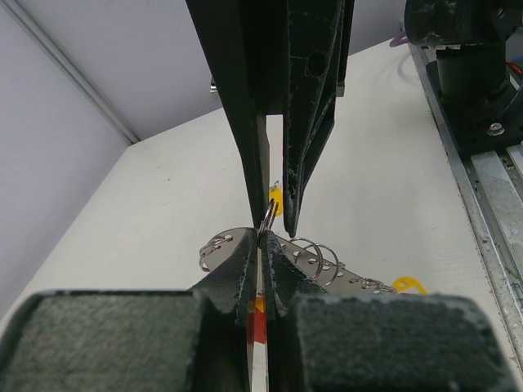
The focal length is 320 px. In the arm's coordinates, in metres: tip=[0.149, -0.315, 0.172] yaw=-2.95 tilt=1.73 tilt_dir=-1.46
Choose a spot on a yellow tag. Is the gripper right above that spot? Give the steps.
Yellow tag: at (402, 283)
Going straight down, the gripper lands at: (359, 363)
Offset right in the picture ≈ 0.048 m
Offset up in the picture ≈ 0.055 m
Picture right, in the arm's axes = (cos(yaw), sin(yaw)) = (cos(-2.95), sin(-2.95)) = (-0.982, -0.190)
Picture up, in the arm's axes = (-sin(yaw), cos(yaw)) = (0.190, -0.982)
Move = offset right × picture right + offset up × picture up = 0.048 × (-0.982, -0.190) + 0.055 × (0.190, -0.982) = (-0.037, -0.063) m
New position = tip + move = (0.149, -0.315) + (-0.037, -0.063) = (0.112, -0.378) m
Length of the move = √((-0.037)² + (-0.063)²) = 0.073 m
Lined up (within 0.02 m)? 0.073 ≥ 0.02, so no
